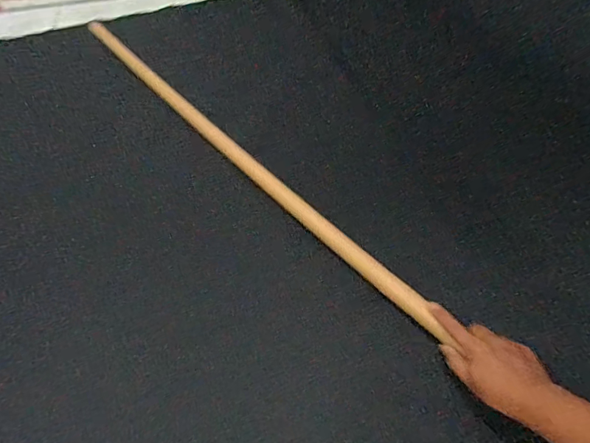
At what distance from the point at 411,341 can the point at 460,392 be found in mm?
91

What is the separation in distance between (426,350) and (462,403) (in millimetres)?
81

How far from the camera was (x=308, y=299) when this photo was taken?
2.241 ft

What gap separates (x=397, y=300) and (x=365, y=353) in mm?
97

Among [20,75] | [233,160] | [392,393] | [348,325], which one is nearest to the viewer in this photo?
[392,393]

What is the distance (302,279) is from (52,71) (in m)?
0.905

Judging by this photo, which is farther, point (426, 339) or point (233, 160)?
point (233, 160)

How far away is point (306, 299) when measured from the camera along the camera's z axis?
2.246ft

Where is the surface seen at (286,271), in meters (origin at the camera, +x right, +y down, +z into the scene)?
(-0.015, 0.092, 0.715)

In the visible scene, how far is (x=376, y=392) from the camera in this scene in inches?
22.98

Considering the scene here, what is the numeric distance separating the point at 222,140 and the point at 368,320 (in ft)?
1.529

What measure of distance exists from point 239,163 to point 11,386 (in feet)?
1.699

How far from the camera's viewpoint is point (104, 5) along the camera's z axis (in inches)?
55.54

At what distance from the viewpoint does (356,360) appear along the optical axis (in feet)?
2.008

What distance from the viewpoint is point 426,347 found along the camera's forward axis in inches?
23.01

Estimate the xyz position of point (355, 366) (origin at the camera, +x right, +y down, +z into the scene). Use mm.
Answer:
(94, 224, 609)

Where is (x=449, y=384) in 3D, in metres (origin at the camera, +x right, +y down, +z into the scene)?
(0.217, 0.230, 0.555)

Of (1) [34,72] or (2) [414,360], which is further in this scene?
(1) [34,72]

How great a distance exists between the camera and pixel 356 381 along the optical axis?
1.966 feet

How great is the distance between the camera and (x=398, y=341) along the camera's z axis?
0.605 metres

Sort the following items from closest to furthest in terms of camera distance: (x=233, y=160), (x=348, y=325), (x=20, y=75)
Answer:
1. (x=348, y=325)
2. (x=233, y=160)
3. (x=20, y=75)

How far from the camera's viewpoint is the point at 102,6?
4.629 feet
